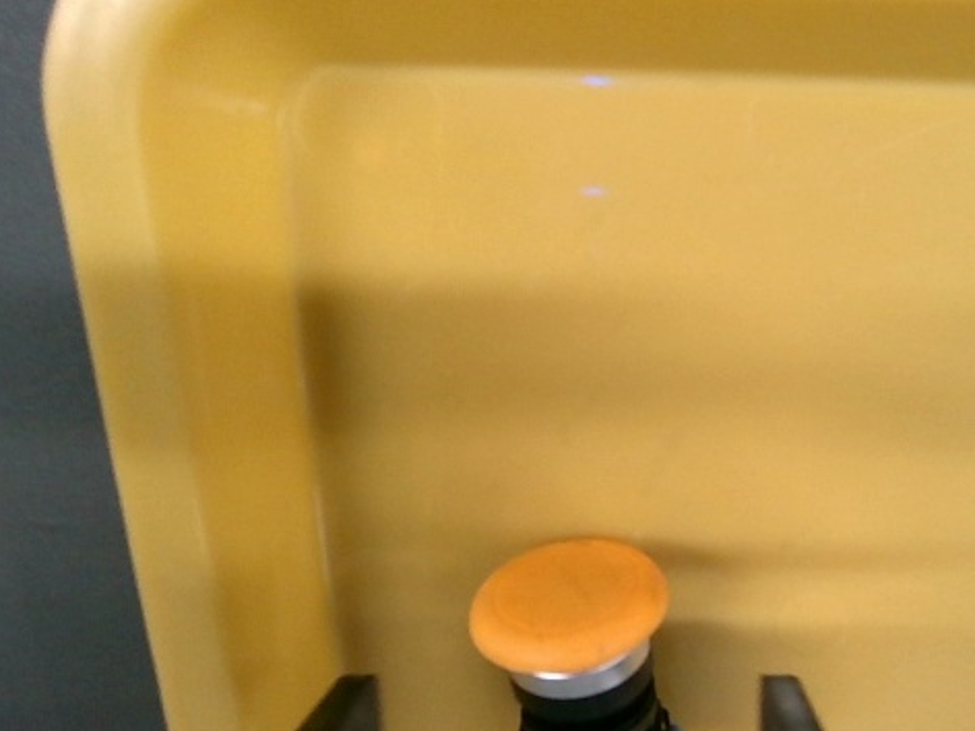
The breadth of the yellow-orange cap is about 1.5 in.
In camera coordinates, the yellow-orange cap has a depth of 6.1 in.
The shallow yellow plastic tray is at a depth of 6.1 in.
